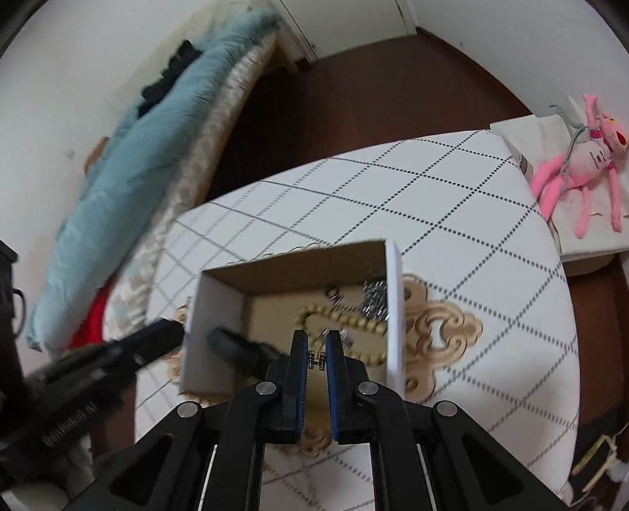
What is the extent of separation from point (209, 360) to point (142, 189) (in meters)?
0.423

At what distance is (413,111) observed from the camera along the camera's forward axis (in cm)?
94.8

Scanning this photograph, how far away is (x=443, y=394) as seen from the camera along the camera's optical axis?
159mm

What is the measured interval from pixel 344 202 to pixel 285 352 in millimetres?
171

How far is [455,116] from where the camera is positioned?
0.845m

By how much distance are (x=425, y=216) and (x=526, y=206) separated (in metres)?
0.113

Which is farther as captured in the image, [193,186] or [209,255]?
[193,186]

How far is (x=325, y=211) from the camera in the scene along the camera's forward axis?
28.7 centimetres

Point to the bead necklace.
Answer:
[359,322]

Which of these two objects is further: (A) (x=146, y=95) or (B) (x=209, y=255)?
(A) (x=146, y=95)

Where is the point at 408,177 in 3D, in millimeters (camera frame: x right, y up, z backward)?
(103, 88, -260)

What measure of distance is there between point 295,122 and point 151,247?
1103mm

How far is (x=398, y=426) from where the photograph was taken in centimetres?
5.6

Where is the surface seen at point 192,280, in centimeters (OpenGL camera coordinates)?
(-18.0, -3.5, -34.3)

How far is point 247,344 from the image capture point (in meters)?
0.209

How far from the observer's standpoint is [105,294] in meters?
0.392

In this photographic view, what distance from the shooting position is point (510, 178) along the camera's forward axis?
20.4cm

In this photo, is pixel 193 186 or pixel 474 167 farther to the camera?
pixel 193 186
